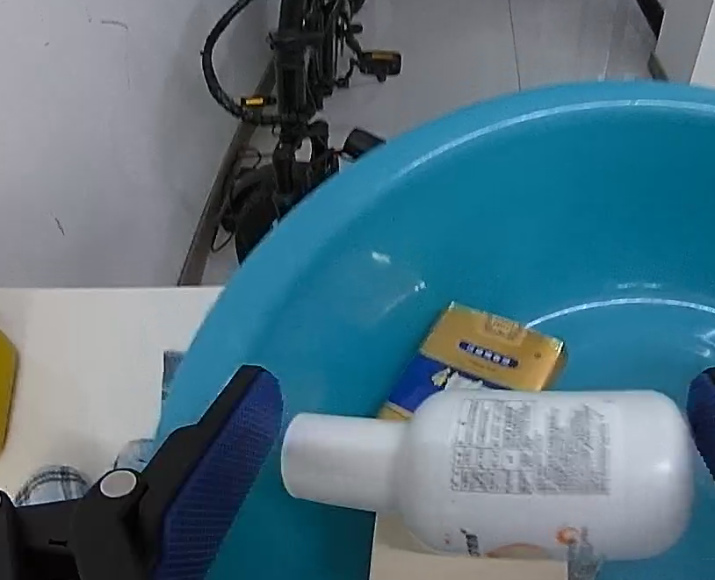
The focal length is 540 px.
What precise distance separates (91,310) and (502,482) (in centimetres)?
28.8

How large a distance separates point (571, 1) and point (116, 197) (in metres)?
1.780

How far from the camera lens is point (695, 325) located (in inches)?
8.76

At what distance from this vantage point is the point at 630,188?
20.9cm

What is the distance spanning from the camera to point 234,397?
0.104 m

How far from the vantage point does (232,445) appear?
0.098 metres

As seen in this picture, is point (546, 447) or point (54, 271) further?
point (54, 271)

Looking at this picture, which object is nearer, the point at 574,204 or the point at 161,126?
the point at 574,204

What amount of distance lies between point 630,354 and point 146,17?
106.0 cm

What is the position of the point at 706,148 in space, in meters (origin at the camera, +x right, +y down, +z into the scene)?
(0.148, -0.059, 0.190)

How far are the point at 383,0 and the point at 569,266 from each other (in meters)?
1.993

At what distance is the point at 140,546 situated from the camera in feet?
0.234

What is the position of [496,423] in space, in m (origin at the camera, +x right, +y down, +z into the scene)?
(0.025, 0.026, 0.098)

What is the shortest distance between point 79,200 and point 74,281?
131 mm

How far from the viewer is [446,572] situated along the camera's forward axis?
0.122 meters

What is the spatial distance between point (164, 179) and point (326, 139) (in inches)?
15.83

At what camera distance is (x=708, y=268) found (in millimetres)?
217

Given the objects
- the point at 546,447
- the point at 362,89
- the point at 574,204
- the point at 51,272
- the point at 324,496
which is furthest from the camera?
the point at 362,89

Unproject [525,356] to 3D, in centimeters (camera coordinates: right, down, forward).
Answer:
(6.3, 2.6, 19.7)

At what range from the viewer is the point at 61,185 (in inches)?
30.33

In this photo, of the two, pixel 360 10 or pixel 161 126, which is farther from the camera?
pixel 360 10

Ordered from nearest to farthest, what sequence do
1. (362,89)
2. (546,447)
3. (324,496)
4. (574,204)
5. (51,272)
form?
(546,447) → (324,496) → (574,204) → (51,272) → (362,89)

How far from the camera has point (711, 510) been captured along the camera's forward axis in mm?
183
